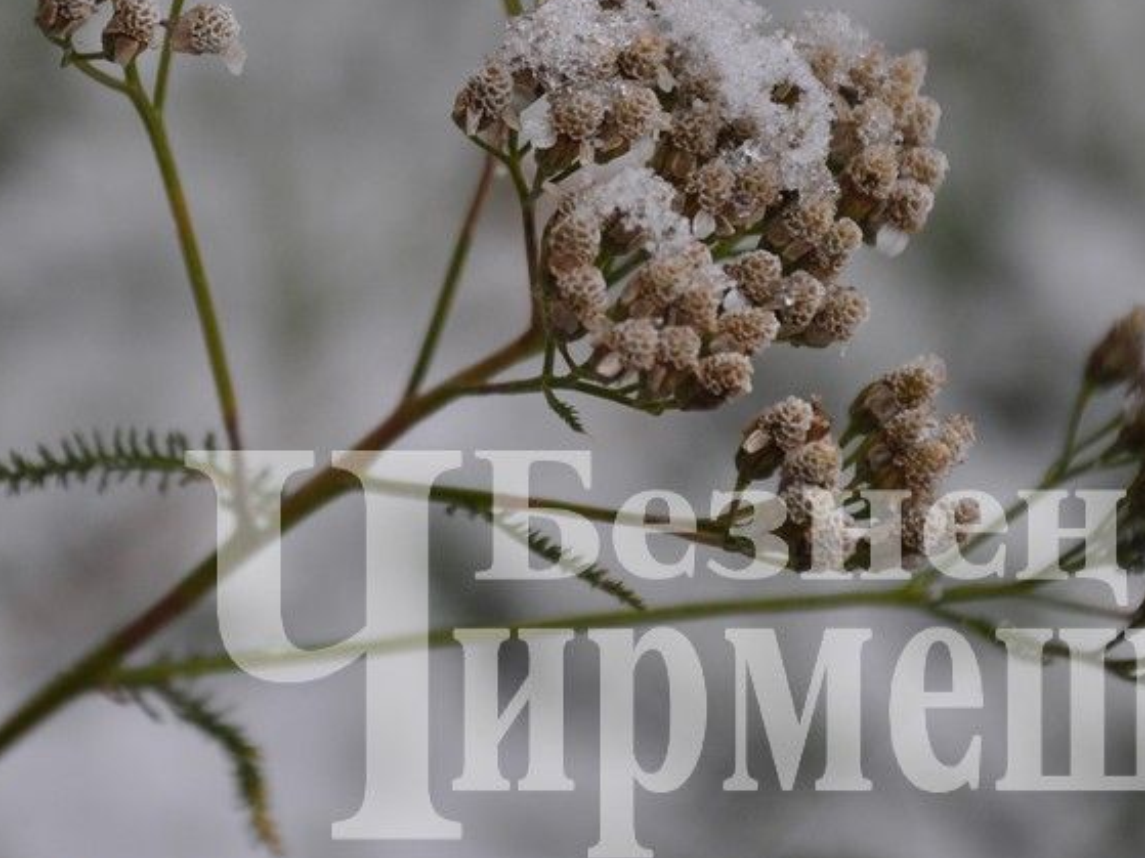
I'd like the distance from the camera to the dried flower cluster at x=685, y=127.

The dried flower cluster at x=685, y=127 lies at roughly 14.6 cm from the camera.

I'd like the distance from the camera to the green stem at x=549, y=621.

The green stem at x=549, y=621 lies at roughly 14.4 cm from the camera.

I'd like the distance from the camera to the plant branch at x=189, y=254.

The plant branch at x=189, y=254 lies at roughly 14.6 cm from the camera.

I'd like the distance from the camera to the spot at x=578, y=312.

The spot at x=578, y=312 lies at roughly 14.4 cm from the camera.

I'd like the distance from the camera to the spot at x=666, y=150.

The spot at x=666, y=150 lies at roughly 14.7 cm from the camera.

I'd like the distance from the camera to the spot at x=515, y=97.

The spot at x=515, y=97 lies at roughly 14.5 cm from the camera.

